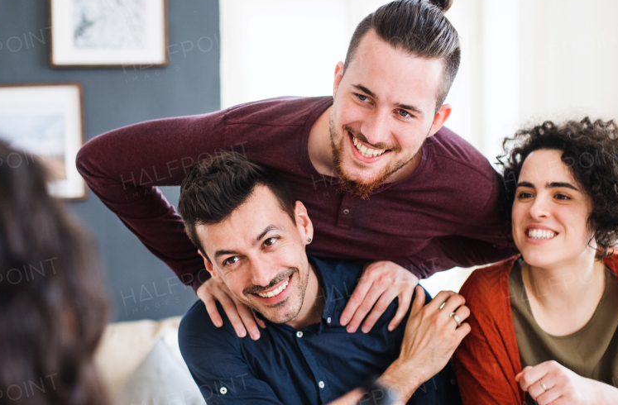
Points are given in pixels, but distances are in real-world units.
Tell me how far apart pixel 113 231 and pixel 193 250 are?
4.83 feet

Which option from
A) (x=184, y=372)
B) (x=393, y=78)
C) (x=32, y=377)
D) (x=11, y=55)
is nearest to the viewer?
(x=32, y=377)

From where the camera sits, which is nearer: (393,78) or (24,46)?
(393,78)

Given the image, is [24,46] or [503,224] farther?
[24,46]

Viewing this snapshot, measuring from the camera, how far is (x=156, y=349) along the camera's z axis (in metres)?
2.81

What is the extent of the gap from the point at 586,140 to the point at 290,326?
2.62ft

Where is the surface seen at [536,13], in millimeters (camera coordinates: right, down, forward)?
(1050, -870, 3508)

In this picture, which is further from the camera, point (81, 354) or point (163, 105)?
point (163, 105)

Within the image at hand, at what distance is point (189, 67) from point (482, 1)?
1442 millimetres

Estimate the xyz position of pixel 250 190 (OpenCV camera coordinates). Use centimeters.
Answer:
(-13, -3, 167)

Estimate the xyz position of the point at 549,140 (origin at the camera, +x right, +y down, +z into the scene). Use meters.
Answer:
(0.56, -0.14, 1.74)

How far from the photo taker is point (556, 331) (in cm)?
168

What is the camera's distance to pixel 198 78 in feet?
11.3

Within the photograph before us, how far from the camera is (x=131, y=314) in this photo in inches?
133

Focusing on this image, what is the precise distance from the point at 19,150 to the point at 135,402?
2103mm

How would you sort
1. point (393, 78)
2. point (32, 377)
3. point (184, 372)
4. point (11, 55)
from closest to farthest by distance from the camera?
point (32, 377) < point (393, 78) < point (184, 372) < point (11, 55)

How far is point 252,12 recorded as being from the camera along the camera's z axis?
3612mm

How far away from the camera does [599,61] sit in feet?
11.4

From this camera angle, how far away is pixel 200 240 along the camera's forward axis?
1714mm

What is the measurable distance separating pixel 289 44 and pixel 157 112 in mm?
721

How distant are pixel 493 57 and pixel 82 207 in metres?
2.03

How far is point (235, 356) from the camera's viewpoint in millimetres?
1710

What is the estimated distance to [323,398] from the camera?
1.73m
